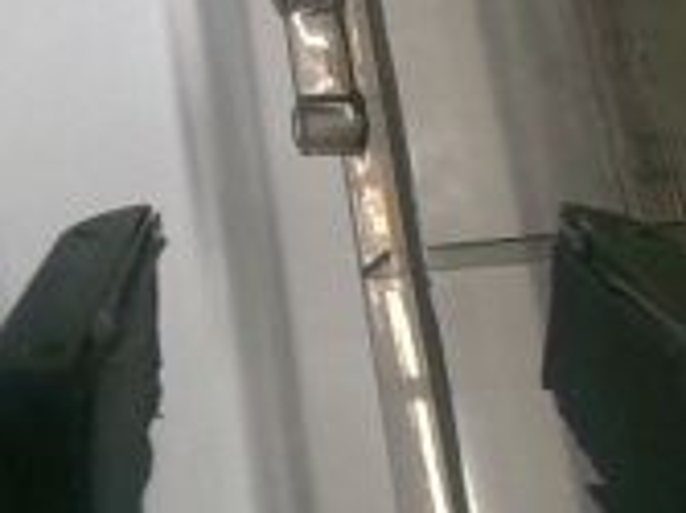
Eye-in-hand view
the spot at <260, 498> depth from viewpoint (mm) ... 176
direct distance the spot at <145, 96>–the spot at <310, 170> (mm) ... 38
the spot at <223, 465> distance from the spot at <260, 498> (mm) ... 10
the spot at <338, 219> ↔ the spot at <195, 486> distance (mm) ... 63
